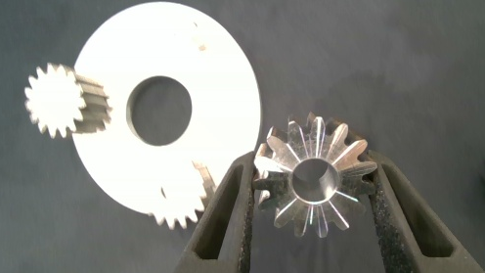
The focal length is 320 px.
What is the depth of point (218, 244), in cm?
8.6
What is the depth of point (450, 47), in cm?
18.7
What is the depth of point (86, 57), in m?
0.215
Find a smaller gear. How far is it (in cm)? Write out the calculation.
Location: (67, 108)
Edges: (60, 65), (71, 132)
Apparent span = sqrt((71 - 60)^2 + (132 - 65)^2) = 68 px
Real span: about 4.1 cm
Distance from the camera = focal length * real span / apparent span = 320 * 4.1 / 68 = 19.3 cm
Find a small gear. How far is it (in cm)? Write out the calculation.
Location: (311, 184)
Edges: (255, 159), (364, 193)
Apparent span = sqrt((364 - 255)^2 + (193 - 159)^2) = 114 px
Real span: about 3.8 cm
Distance from the camera = focal length * real span / apparent span = 320 * 3.8 / 114 = 10.7 cm
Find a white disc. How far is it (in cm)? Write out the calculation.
Location: (159, 39)
Edges: (86, 169), (234, 39)
Apparent span = sqrt((234 - 86)^2 + (169 - 39)^2) = 197 px
Real span: about 13.9 cm
Distance from the camera = focal length * real span / apparent span = 320 * 13.9 / 197 = 22.6 cm
